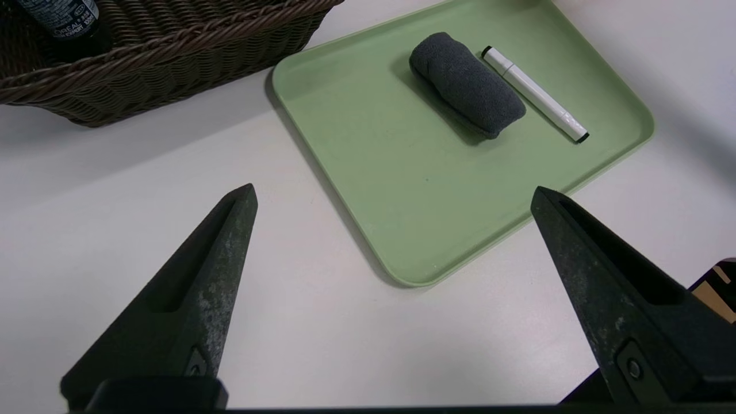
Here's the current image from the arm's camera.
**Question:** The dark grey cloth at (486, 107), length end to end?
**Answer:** 12.0 centimeters.

